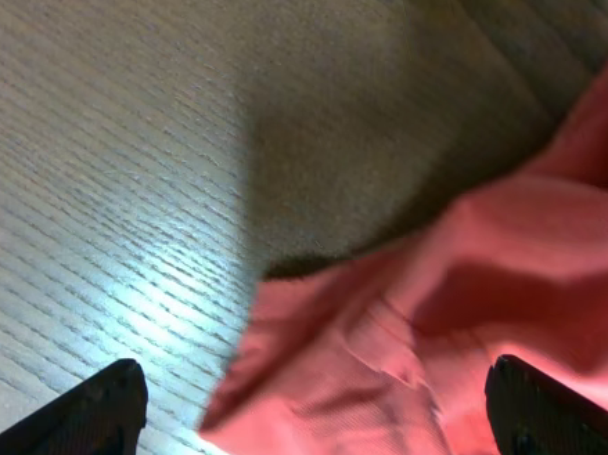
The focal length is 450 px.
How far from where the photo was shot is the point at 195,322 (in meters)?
0.161

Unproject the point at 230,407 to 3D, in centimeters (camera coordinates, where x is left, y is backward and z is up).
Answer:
(2.6, -16.3, -6.5)

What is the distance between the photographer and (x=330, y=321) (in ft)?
0.512

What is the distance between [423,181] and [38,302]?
14.0cm

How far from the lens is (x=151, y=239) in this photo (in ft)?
0.511

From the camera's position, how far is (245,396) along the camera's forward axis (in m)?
0.161

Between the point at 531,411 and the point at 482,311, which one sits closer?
the point at 531,411

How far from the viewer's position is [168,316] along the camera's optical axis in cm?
16.0

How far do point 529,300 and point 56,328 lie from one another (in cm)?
16.4

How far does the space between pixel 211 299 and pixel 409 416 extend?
81mm

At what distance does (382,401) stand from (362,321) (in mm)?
31

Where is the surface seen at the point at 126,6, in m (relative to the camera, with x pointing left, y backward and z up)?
(0.056, -0.143, 0.070)

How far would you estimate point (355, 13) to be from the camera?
144 mm

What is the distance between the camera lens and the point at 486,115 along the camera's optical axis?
0.494 feet

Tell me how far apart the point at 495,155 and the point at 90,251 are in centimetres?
14.3

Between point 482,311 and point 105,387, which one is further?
point 482,311

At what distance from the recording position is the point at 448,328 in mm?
153

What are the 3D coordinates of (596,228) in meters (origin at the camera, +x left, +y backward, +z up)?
(-0.096, -0.143, 0.000)

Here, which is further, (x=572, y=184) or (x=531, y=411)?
(x=572, y=184)

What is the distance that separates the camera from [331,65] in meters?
0.147

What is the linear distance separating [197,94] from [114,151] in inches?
1.32
